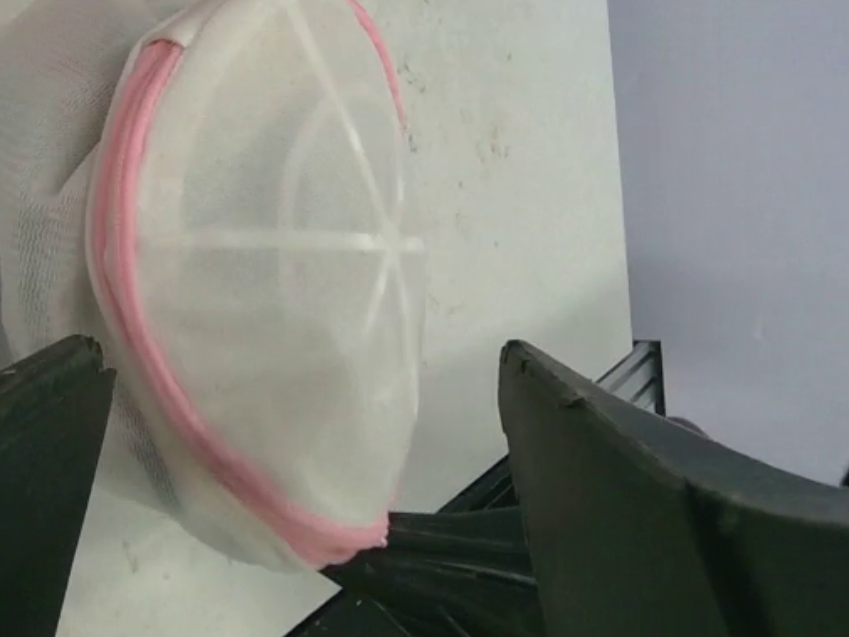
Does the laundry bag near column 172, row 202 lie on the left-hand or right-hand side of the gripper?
left

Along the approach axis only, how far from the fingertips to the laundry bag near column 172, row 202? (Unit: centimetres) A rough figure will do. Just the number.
3

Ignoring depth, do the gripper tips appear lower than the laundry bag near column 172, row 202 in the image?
yes

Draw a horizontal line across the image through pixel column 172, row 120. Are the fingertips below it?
yes

